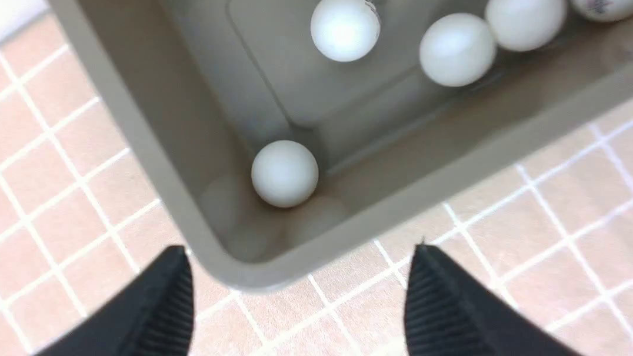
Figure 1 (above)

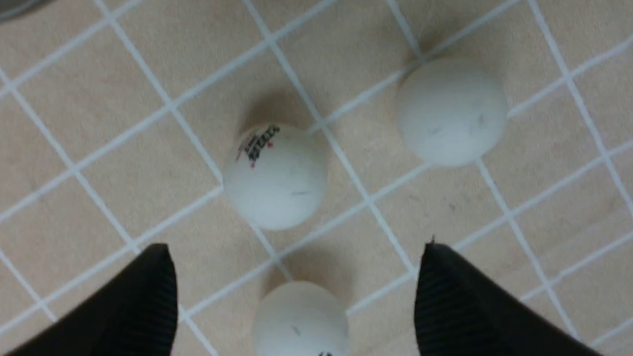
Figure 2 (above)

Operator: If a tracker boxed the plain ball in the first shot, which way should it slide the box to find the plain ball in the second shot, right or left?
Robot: right
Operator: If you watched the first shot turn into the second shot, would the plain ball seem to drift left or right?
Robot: right
